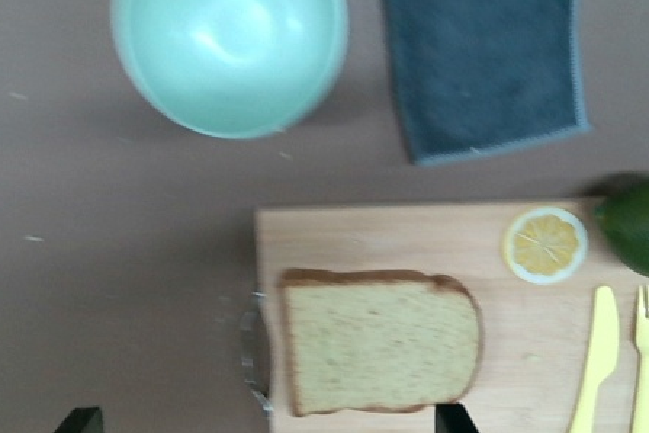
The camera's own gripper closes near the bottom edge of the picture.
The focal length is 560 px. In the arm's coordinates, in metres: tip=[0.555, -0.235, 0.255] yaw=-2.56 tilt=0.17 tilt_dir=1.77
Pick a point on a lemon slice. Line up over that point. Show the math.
Lemon slice: pixel (545, 246)
Spot straight below the gripper: (311, 193)
Offset right in the picture ≈ 0.166 m
Offset up in the picture ≈ -0.035 m
Picture right, in the arm's axes = (cos(yaw), sin(yaw)) = (cos(-2.56), sin(-2.56)) = (-0.836, -0.549)
Picture up, in the arm's axes = (-sin(yaw), cos(yaw)) = (0.549, -0.836)
Move = offset right × picture right + offset up × picture up = 0.166 × (-0.836, -0.549) + (-0.035) × (0.549, -0.836) = (-0.158, -0.062) m
Goal = tip + move = (0.555, -0.235) + (-0.158, -0.062) = (0.397, -0.297) m
Distance to move = √((-0.158)² + (-0.062)²) = 0.170 m
Lined up before moving (within 0.02 m)? 0.170 ≥ 0.02, so no
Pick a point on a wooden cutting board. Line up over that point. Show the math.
Wooden cutting board: pixel (519, 401)
Spot straight below the gripper: (311, 193)
Offset right in the picture ≈ 0.161 m
Offset up in the picture ≈ -0.166 m
Picture right, in the arm's axes = (cos(yaw), sin(yaw)) = (cos(-2.56), sin(-2.56)) = (-0.836, -0.549)
Picture up, in the arm's axes = (-sin(yaw), cos(yaw)) = (0.549, -0.836)
Move = offset right × picture right + offset up × picture up = 0.161 × (-0.836, -0.549) + (-0.166) × (0.549, -0.836) = (-0.226, 0.050) m
Goal = tip + move = (0.555, -0.235) + (-0.226, 0.050) = (0.329, -0.185) m
Distance to move = √((-0.226)² + 0.050²) = 0.231 m
Lined up before moving (within 0.02 m)? 0.231 ≥ 0.02, so no
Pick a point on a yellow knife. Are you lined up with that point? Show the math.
Yellow knife: pixel (603, 337)
Spot straight below the gripper: (311, 193)
Offset right in the picture ≈ 0.216 m
Offset up in the picture ≈ -0.108 m
Picture right, in the arm's axes = (cos(yaw), sin(yaw)) = (cos(-2.56), sin(-2.56)) = (-0.836, -0.549)
Picture up, in the arm's axes = (-sin(yaw), cos(yaw)) = (0.549, -0.836)
Move = offset right × picture right + offset up × picture up = 0.216 × (-0.836, -0.549) + (-0.108) × (0.549, -0.836) = (-0.240, -0.028) m
Goal = tip + move = (0.555, -0.235) + (-0.240, -0.028) = (0.315, -0.263) m
Distance to move = √((-0.240)² + (-0.028)²) = 0.242 m
Lined up (within 0.02 m)? 0.242 ≥ 0.02, so no
